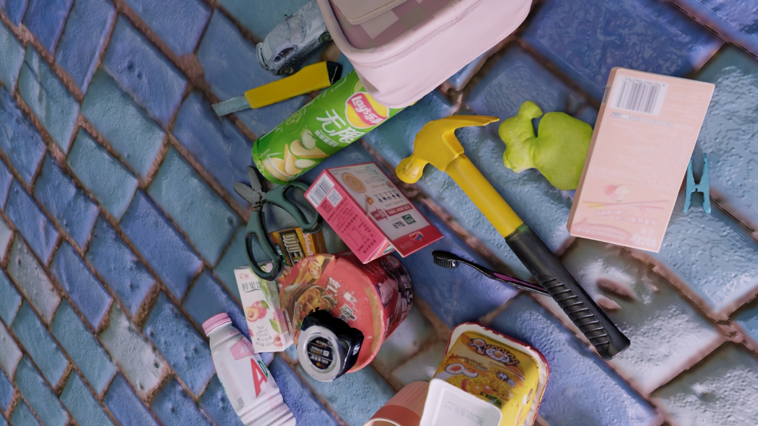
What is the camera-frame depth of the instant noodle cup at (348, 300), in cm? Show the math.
Opposite edges: (279, 301), (413, 301)
Real size across the view ≈ 15.8 cm
Size in pixels = 413 - 279 = 134 px
Focal length ≈ 540 px
Distance = focal length * real size / size in pixels = 540 * 15.8 / 134 = 63.7 cm
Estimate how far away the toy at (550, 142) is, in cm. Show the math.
Opposite edges: (499, 126), (585, 159)
Real size across the view ≈ 9.2 cm
Size in pixels = sqrt((585 - 499)^2 + (159 - 126)^2) = 92 px
Distance = focal length * real size / size in pixels = 540 * 9.2 / 92 = 54.0 cm
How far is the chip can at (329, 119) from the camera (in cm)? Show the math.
Opposite edges: (257, 169), (369, 95)
Real size across the view ≈ 15.9 cm
Size in pixels = sqrt((369 - 257)^2 + (169 - 95)^2) = 134 px
Distance = focal length * real size / size in pixels = 540 * 15.9 / 134 = 64.1 cm
